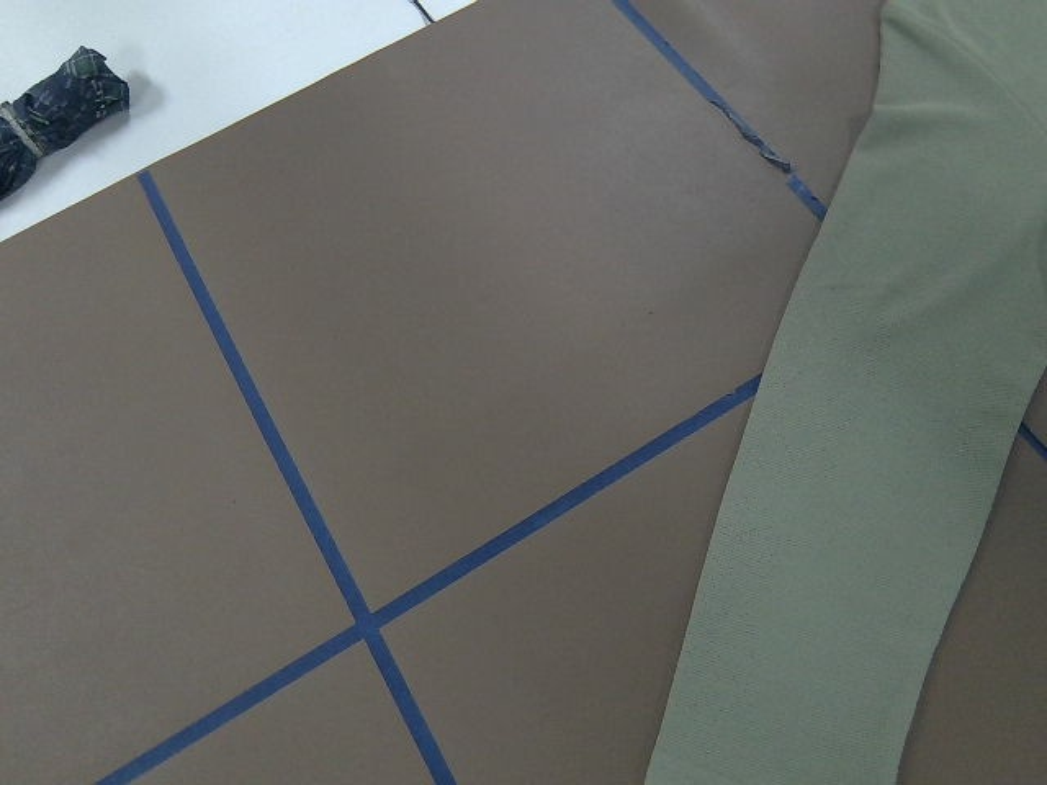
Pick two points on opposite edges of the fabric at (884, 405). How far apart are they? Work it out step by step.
True span ≈ 15.0 cm
Edges: (768, 367), (1010, 447)
Span in the image = √((1010 − 768)² + (447 − 367)²) = 255 px
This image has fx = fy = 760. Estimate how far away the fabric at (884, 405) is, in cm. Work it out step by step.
Depth = focal length × true span / span in the image = 760 × 15.0 / 255 = 44.7 cm
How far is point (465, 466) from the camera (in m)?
0.48
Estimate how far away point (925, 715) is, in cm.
41.0
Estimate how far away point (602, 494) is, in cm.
46.8
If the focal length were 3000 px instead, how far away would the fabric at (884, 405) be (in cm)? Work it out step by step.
Depth = focal length × true span / span in the image = 3000 × 15.0 / 255 = 176.5 cm
